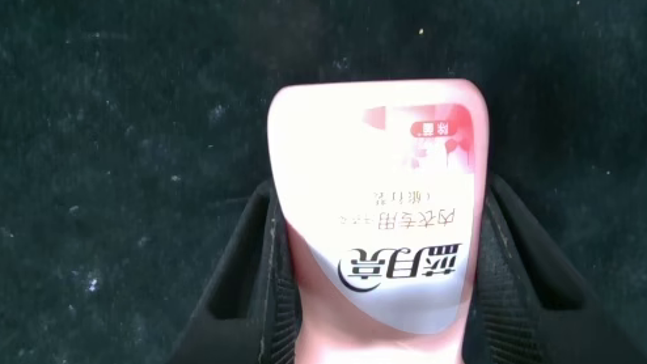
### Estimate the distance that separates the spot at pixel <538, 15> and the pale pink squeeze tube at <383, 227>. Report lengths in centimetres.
Just about 6.9 centimetres.

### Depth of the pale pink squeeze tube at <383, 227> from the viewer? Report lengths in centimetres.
It's roughly 9.3 centimetres from the lens.

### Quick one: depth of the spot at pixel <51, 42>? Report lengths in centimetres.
About 10.9 centimetres.

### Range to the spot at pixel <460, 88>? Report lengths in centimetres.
Depth: 9.1 centimetres.

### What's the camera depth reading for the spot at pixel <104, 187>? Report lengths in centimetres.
Close to 11.6 centimetres.

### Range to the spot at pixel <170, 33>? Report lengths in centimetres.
About 10.8 centimetres from the camera.

